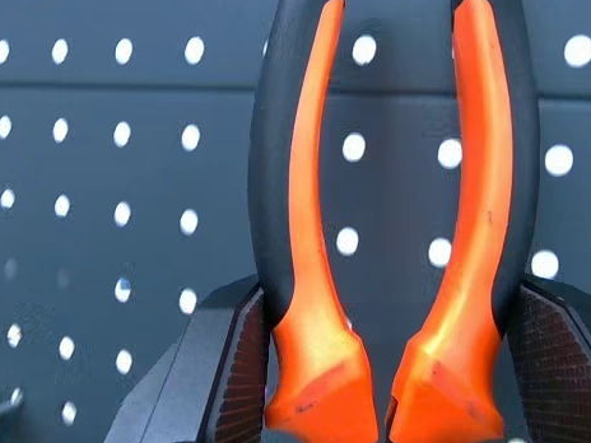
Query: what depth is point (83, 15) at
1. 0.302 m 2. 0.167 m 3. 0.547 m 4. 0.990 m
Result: 2.
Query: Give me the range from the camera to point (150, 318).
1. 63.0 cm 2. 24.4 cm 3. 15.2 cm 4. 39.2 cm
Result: 3.
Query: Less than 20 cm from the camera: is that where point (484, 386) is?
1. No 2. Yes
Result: 2.
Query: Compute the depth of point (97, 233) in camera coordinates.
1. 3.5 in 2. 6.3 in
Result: 2.
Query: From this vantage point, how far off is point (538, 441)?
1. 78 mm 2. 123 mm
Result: 1.
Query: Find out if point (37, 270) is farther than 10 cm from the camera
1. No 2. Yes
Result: 2.
